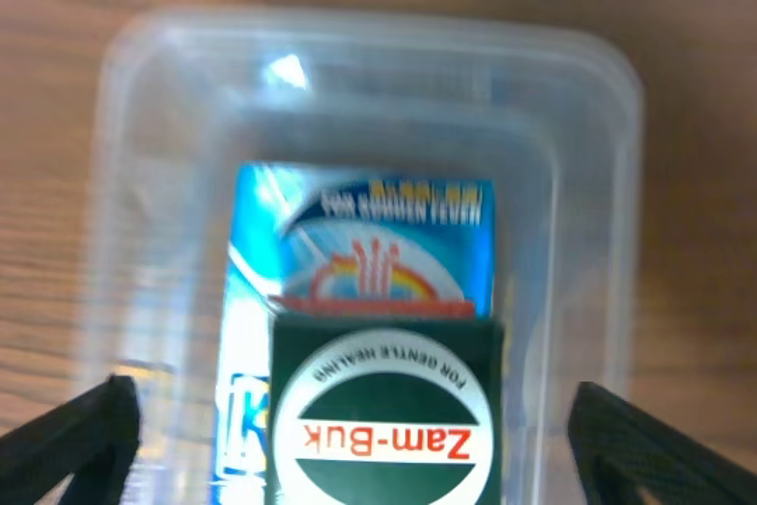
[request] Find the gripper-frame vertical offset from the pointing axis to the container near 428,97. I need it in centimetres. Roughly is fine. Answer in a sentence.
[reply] Measured in the wrist cam image, the container near 428,97's vertical distance from the end effector's aim line is 5 centimeters up.
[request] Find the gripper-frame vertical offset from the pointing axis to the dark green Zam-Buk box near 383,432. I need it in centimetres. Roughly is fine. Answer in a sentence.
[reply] Measured in the wrist cam image, the dark green Zam-Buk box near 383,432's vertical distance from the end effector's aim line is 5 centimeters down.
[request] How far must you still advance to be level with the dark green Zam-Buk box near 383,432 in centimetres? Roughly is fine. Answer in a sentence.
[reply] Counting only the direction the gripper points, the dark green Zam-Buk box near 383,432 is ahead of the jaw tips by 4 centimeters.
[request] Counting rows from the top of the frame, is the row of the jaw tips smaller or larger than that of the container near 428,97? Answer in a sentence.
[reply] The row number is larger for the jaw tips.
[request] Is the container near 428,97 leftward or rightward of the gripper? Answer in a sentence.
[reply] From the hand's current position, the container near 428,97 is to the right.
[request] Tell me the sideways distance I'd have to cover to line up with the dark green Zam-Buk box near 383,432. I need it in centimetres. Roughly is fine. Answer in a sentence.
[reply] With respect to the gripper tips, the lateral displacement of the dark green Zam-Buk box near 383,432 is 1 centimeter right.
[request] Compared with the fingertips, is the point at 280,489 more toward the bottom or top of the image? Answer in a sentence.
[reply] The point at 280,489 is nearer the bottom of the image than the fingertips.
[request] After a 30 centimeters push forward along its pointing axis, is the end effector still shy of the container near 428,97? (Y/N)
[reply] N
